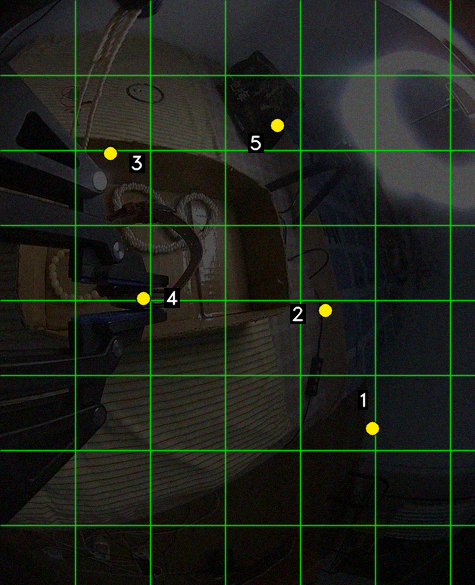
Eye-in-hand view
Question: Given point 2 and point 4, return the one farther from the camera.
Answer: point 2

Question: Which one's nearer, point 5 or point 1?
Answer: point 5

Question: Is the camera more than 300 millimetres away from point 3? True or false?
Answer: false

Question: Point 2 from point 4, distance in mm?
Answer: 404 millimetres

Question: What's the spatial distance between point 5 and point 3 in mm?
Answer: 317 millimetres

